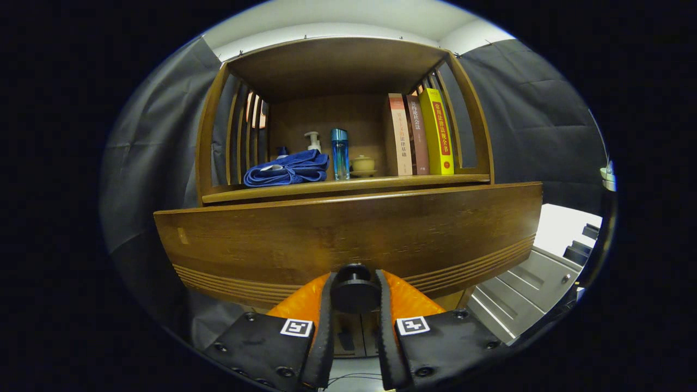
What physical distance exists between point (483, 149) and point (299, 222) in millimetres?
379

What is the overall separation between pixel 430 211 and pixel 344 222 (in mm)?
86

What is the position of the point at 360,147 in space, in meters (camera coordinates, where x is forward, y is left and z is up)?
(0.640, -0.027, 0.238)

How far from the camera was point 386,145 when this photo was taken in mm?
600

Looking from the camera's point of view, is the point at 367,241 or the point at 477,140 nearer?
the point at 367,241

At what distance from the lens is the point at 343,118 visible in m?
0.61

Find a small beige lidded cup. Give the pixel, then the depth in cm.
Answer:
[362, 164], 55.9 cm

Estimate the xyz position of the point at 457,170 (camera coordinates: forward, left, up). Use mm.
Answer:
(400, -268, 98)

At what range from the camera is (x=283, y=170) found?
0.36m

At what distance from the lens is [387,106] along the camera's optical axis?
0.47 m

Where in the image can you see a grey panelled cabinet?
(523, 288)

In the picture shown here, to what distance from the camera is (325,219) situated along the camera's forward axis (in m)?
0.17

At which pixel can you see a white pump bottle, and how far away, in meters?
(313, 142), 0.593 meters

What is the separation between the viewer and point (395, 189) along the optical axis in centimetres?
27.6

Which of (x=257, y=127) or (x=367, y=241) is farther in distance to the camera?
(x=257, y=127)

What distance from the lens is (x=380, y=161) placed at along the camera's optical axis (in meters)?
0.65

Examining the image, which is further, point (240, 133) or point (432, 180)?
point (240, 133)

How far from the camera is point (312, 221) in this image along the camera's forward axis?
17.1 cm

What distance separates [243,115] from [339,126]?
35.7 cm

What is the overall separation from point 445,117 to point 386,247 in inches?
17.25

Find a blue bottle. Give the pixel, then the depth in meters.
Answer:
(340, 154), 0.579 meters

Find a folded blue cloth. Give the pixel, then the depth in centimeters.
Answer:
[287, 169], 36.2 centimeters
